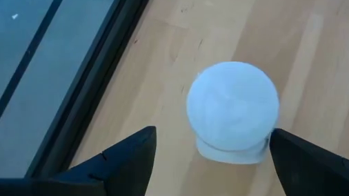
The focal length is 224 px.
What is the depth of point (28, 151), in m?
1.15
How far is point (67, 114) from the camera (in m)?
0.19
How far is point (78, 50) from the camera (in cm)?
124.7
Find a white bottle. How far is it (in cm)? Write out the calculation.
Position in the image: (233, 111)
Edge pixels: (187, 112), (278, 112)
Span in the image = 278 − 187 = 91 px
Real span ≈ 3.8 cm
Depth = focal length × real span / span in the image = 224 × 3.8 / 91 = 9.4 cm
